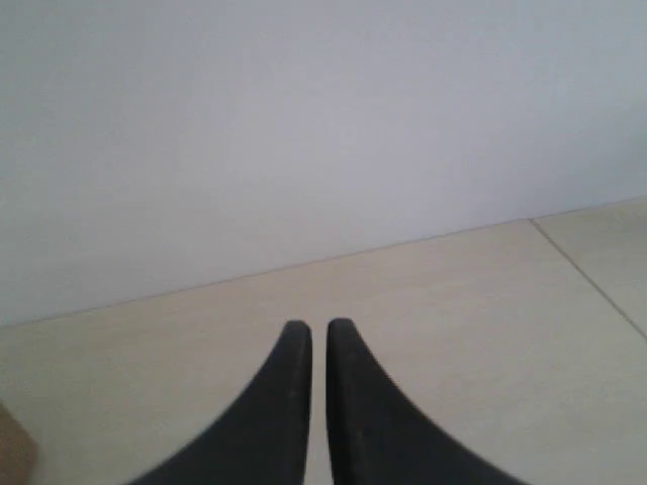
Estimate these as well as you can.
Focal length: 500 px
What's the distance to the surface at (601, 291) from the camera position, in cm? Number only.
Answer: 67.5
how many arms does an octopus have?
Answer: An octopus has eight arms.
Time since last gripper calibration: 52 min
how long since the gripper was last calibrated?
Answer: 52 min
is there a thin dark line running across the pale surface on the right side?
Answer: yes, there is
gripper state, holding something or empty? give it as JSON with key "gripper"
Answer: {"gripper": "empty"}
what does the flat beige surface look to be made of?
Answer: wood or wood-look laminate
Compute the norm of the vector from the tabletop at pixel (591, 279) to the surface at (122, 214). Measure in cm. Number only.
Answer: 68.4
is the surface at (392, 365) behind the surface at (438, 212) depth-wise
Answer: No.
